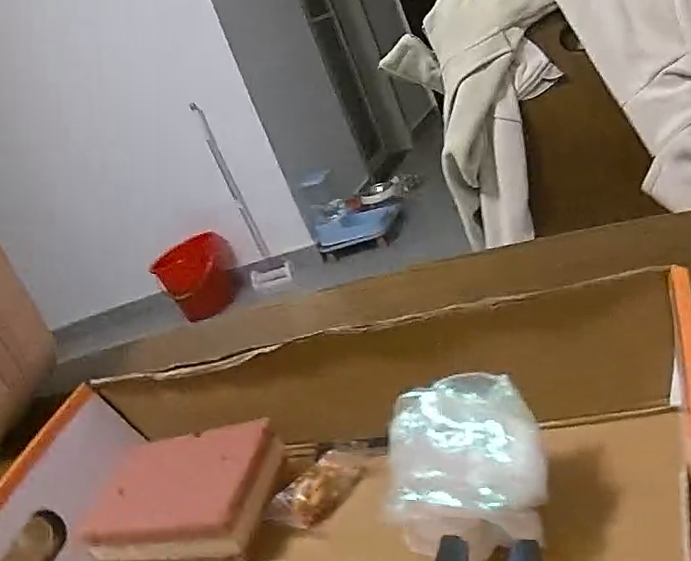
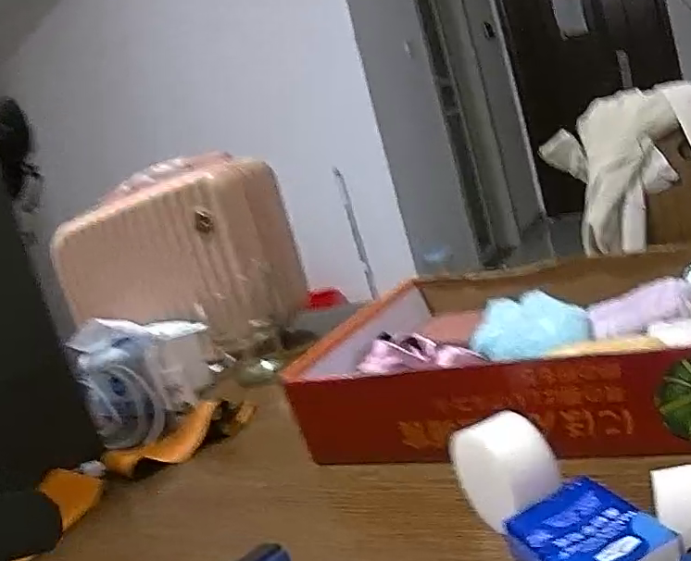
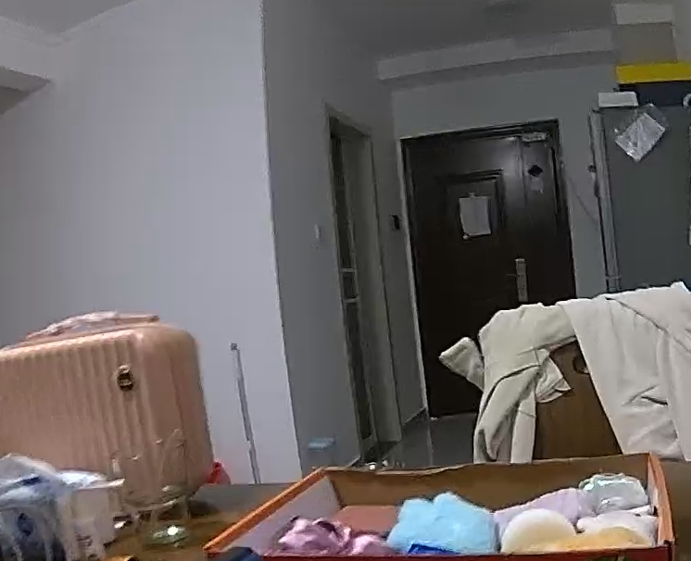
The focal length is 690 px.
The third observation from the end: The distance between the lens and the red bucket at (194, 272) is 2964 mm.
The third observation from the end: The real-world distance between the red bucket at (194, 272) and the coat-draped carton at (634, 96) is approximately 2376 mm.
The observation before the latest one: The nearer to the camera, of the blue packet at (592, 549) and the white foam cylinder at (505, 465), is the blue packet.
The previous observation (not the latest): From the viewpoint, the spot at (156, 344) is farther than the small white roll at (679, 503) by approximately 461 mm.
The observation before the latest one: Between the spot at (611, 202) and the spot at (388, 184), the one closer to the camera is the spot at (611, 202).
